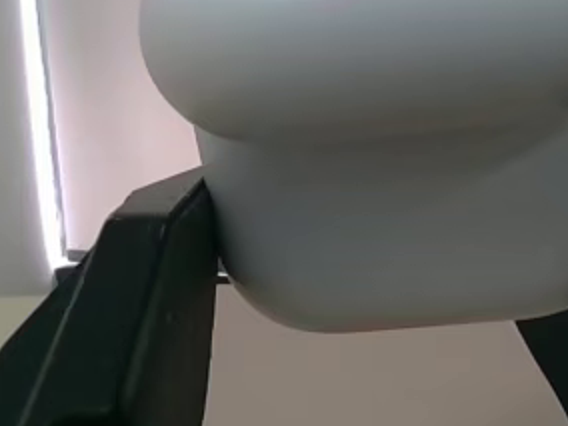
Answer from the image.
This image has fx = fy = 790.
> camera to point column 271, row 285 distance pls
9.7 cm.
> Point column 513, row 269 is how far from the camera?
9.1 cm.
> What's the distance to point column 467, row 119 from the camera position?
8.0 cm.
